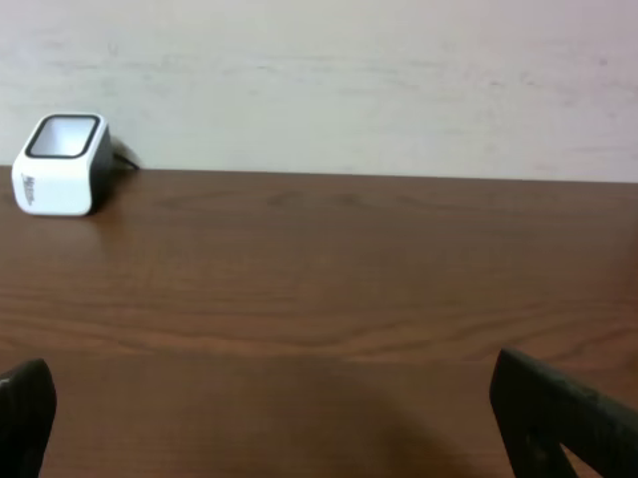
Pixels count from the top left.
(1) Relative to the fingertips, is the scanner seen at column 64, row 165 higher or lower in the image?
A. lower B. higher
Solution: B
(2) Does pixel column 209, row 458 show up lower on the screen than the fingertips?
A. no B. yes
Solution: B
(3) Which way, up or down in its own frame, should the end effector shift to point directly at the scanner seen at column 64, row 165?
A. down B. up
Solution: A
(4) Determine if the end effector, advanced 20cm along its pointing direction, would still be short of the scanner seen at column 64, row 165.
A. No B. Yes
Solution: B
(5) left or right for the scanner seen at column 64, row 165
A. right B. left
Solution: B
